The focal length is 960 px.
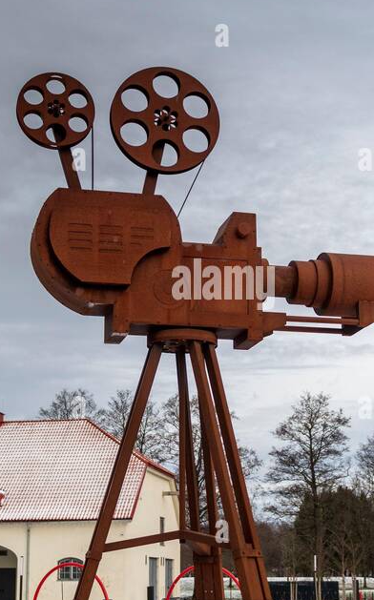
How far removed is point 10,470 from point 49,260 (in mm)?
28721

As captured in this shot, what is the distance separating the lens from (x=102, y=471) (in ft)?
111

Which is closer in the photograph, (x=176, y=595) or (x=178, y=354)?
(x=178, y=354)

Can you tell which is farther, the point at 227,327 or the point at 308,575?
the point at 308,575

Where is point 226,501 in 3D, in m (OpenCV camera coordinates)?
(0.29, 1.49, 7.07)

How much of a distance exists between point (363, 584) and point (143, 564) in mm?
25188

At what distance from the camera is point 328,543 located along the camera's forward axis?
148 feet

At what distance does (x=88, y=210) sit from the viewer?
24.1 ft

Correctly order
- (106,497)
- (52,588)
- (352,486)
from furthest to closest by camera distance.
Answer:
(352,486) → (52,588) → (106,497)

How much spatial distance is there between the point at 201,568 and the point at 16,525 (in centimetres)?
2538

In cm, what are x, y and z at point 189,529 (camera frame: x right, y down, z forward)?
(2, 193, 800)

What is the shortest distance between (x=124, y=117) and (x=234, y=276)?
150cm

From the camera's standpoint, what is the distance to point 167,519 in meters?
39.2

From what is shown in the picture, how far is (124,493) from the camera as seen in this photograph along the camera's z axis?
1268 inches

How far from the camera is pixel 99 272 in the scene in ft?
23.7

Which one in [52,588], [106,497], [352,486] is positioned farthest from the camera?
[352,486]

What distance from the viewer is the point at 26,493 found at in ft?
109

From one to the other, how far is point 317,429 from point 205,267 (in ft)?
126

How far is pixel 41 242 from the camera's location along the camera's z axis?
7.26 m

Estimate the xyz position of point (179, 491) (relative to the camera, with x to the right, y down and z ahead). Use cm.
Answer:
(-6, 159, 793)

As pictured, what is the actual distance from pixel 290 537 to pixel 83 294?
43220 mm

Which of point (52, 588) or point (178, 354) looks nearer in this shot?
point (178, 354)

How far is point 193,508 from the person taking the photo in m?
7.83
